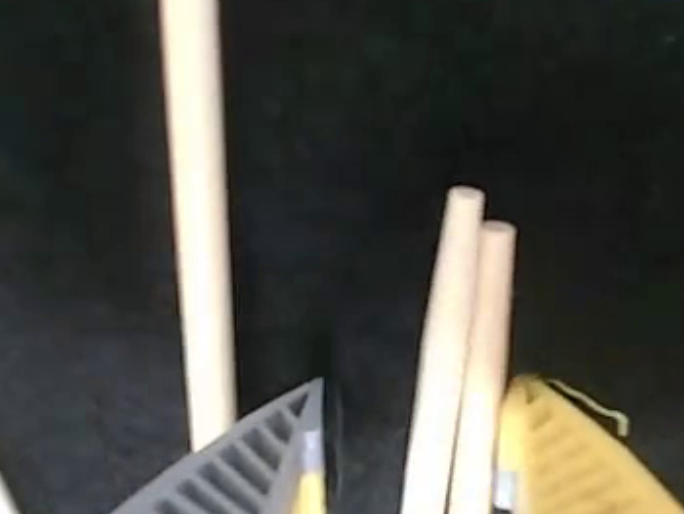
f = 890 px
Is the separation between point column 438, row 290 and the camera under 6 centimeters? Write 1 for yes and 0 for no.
0
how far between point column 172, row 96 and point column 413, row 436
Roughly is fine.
around 6 centimeters
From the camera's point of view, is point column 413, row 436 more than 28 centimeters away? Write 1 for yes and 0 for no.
0
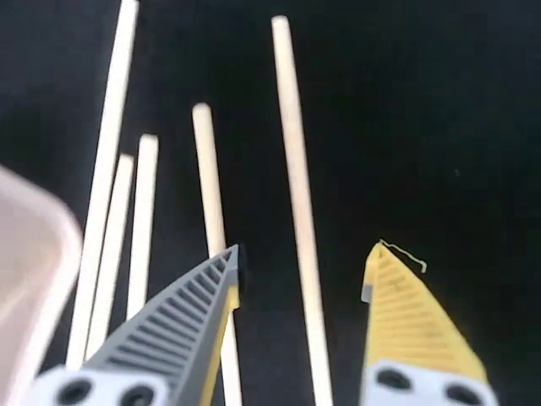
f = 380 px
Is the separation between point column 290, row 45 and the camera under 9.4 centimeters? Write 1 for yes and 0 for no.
0
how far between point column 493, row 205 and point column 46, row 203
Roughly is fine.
around 15 centimeters
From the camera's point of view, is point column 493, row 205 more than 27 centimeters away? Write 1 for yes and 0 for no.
0
